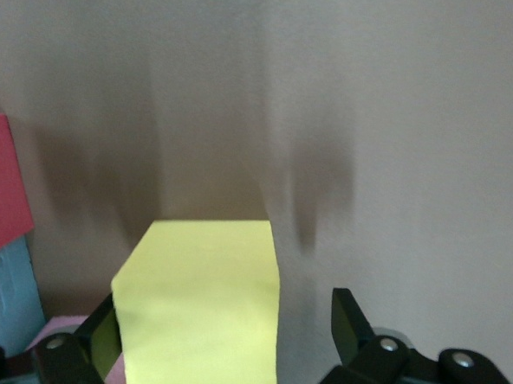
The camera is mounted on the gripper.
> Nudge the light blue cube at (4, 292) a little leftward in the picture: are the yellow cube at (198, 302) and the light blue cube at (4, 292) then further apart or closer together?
Further apart.
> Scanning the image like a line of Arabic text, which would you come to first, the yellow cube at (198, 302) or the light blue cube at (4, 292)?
The yellow cube.
